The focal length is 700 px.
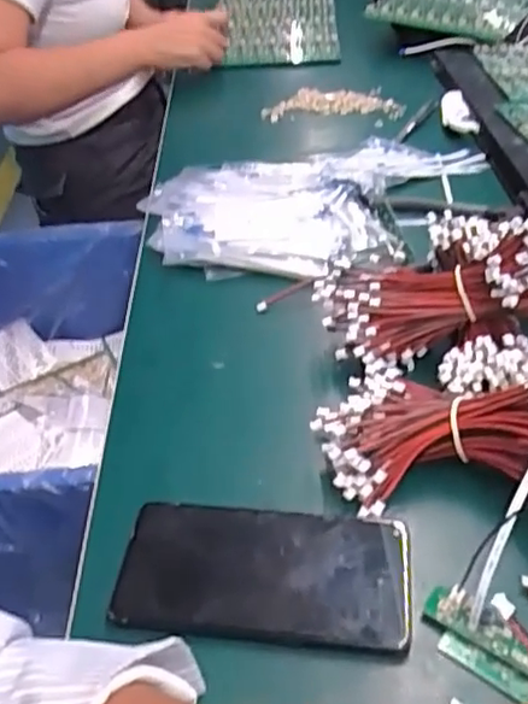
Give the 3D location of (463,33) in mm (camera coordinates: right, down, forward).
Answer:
(244, -389, 823)

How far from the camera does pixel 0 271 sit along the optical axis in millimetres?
917

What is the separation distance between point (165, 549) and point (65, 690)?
156 millimetres

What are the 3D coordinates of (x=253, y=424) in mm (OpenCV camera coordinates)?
(-7, 49, 486)

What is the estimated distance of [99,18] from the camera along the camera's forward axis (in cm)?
91.8

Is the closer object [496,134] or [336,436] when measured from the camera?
[336,436]

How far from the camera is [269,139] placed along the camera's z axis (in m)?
0.775

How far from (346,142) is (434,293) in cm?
30.4

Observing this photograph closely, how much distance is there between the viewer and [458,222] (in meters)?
0.506

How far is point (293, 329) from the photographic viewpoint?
540 millimetres

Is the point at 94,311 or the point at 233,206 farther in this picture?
the point at 94,311

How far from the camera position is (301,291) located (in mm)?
561

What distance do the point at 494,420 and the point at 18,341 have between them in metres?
0.727

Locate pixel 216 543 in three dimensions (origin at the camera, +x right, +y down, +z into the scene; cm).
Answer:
(-2.7, 10.6, 40.9)

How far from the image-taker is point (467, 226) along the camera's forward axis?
19.93 inches

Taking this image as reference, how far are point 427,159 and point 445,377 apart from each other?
0.325 metres

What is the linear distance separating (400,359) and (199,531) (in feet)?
0.581

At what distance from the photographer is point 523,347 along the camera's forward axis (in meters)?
0.446

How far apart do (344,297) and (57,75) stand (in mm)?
527

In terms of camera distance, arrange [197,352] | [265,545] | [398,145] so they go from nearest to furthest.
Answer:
[265,545], [197,352], [398,145]

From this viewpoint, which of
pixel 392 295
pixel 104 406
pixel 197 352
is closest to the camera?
pixel 392 295

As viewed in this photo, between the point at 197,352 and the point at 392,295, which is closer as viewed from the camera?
the point at 392,295

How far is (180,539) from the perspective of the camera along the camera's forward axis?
0.412 metres
